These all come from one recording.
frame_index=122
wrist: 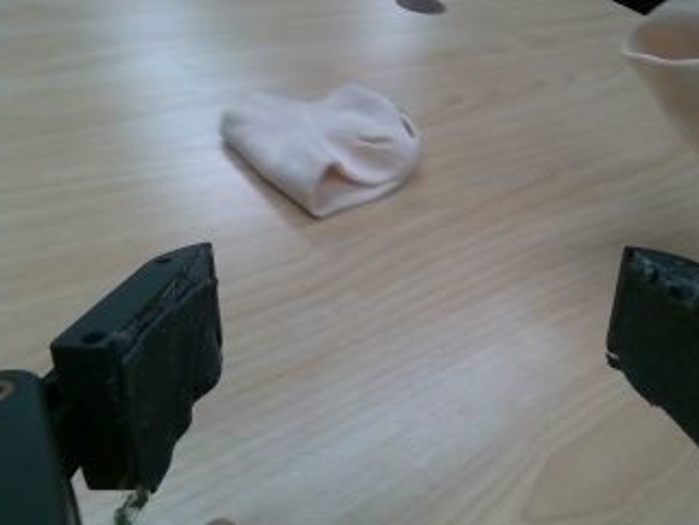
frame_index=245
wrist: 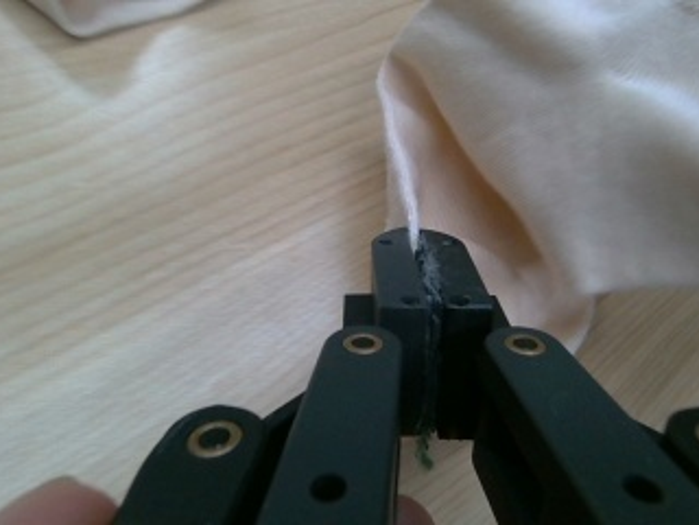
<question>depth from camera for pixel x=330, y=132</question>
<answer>15.2 cm</answer>
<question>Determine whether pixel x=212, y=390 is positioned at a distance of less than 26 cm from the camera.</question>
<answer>yes</answer>
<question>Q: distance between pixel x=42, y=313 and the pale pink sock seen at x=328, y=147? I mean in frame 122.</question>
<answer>14.1 cm</answer>
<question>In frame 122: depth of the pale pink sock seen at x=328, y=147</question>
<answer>23.8 cm</answer>
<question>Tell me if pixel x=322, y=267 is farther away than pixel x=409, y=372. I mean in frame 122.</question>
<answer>yes</answer>
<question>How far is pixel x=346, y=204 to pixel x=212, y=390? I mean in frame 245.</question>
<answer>6.3 cm</answer>
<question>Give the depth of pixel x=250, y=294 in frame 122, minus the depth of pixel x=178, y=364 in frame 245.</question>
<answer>8.4 cm</answer>
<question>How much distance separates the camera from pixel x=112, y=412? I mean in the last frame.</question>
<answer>10.1 cm</answer>
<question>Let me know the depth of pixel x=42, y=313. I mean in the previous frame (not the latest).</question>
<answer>17.7 cm</answer>
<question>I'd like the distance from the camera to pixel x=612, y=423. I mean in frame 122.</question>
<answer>16.8 cm</answer>
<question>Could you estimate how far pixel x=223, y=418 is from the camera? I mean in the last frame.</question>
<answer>6.1 cm</answer>
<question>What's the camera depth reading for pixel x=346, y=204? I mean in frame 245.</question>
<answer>13.9 cm</answer>
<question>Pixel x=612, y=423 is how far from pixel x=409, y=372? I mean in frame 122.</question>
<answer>7.6 cm</answer>
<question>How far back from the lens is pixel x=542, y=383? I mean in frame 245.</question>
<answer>6.2 cm</answer>
